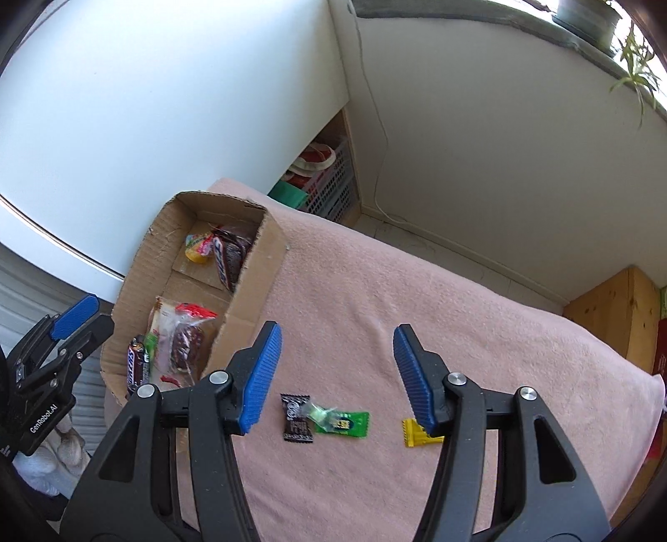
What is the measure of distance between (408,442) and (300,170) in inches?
26.20

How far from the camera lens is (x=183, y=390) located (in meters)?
0.070

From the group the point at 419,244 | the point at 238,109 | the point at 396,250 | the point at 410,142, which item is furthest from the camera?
the point at 419,244

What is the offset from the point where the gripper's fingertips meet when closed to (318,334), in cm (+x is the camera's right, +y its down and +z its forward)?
(-1.6, 3.1, 10.7)

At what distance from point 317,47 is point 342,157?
37.3cm

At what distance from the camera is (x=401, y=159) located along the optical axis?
0.660 meters

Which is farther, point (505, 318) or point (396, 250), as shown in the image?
point (396, 250)

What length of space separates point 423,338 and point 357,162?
28.01 inches

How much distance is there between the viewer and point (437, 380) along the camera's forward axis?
2.92 inches

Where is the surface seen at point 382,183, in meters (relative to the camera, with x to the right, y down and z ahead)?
(0.159, -0.264, 0.816)

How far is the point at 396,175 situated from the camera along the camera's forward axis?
0.734 metres

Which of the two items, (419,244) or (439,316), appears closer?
(439,316)

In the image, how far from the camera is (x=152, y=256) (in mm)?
272

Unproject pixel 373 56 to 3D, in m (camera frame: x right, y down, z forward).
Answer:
(0.083, -0.441, 0.415)

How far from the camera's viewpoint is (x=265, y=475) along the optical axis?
0.183 m

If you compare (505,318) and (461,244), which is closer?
(505,318)

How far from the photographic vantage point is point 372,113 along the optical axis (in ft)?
1.879

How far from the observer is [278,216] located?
300 millimetres

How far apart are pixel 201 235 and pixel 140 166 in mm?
132

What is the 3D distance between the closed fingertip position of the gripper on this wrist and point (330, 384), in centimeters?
11.4

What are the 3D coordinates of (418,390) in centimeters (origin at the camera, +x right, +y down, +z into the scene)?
(2.9, 4.4, 7.7)

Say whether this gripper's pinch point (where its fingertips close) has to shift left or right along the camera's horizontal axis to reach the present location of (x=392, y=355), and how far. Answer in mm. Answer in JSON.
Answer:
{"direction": "right", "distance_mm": 50}

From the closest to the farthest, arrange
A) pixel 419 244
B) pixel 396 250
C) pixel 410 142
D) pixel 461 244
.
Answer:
pixel 396 250, pixel 410 142, pixel 461 244, pixel 419 244

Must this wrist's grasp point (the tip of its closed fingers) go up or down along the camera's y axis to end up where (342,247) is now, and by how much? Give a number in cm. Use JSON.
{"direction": "up", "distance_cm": 5.2}

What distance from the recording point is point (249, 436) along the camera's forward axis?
20.6 centimetres

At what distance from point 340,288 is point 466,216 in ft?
2.053

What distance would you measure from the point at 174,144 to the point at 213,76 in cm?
11.6
